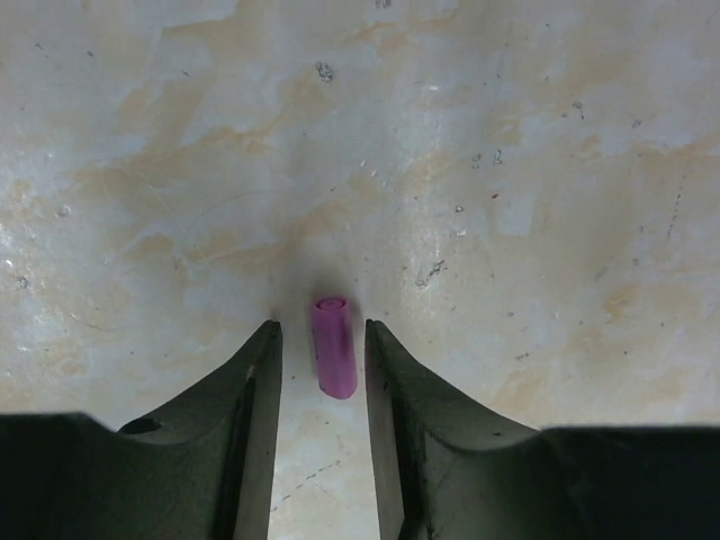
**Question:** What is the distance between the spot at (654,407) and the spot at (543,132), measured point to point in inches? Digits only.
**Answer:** 4.9

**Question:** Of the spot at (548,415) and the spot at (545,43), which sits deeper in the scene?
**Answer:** spot at (548,415)

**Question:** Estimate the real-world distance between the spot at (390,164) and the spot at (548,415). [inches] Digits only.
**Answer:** 4.6

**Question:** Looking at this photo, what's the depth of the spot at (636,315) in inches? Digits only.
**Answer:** 7.2

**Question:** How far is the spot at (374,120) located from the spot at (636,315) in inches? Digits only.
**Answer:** 4.8

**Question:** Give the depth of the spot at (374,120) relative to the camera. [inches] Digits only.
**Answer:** 5.4

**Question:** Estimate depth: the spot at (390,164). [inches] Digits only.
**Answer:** 5.6

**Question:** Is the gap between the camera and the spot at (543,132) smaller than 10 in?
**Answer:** Yes

